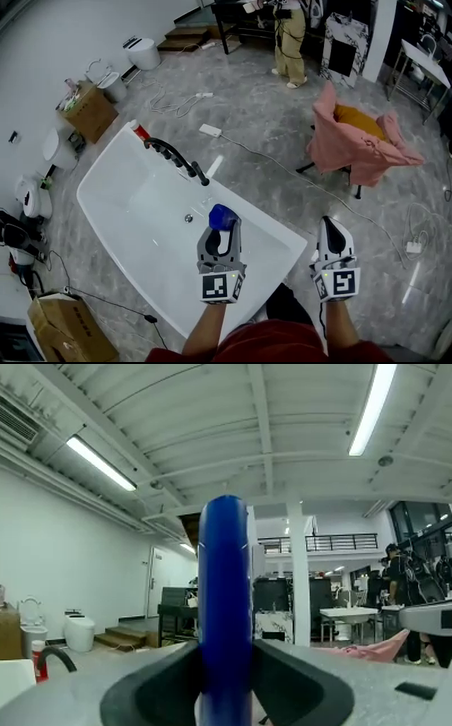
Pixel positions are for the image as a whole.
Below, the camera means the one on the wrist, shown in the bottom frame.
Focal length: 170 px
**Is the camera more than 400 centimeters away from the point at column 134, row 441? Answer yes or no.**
no

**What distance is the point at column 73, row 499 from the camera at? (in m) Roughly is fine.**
2.39 meters

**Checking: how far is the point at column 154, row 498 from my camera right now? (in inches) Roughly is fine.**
128 inches

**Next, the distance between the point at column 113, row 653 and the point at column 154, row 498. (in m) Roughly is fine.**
2.93 meters

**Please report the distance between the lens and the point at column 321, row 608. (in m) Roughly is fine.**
2.38 meters

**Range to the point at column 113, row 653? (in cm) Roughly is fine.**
210 centimeters

